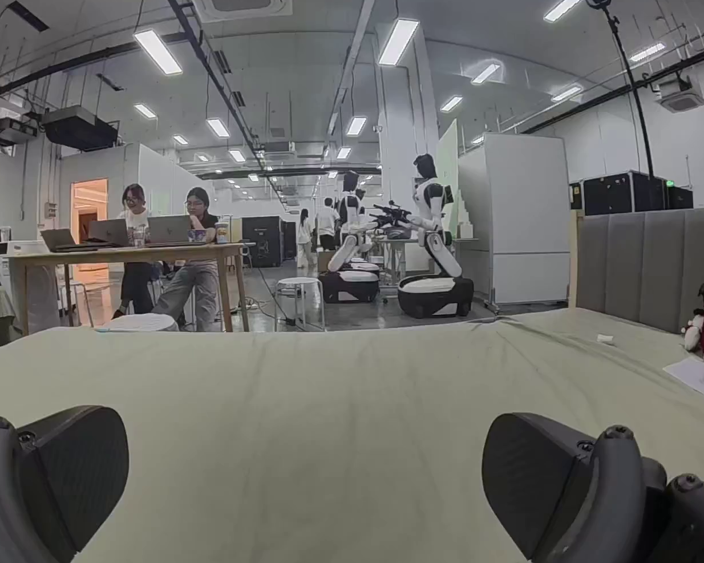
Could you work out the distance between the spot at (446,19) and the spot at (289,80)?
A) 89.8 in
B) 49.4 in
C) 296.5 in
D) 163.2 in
D) 163.2 in
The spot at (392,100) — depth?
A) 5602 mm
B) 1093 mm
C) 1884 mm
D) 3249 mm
A) 5602 mm
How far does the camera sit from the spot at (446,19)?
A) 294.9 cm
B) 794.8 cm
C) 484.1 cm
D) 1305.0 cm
C) 484.1 cm
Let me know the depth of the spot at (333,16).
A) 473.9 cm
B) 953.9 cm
A) 473.9 cm
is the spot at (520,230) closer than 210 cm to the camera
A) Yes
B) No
B) No
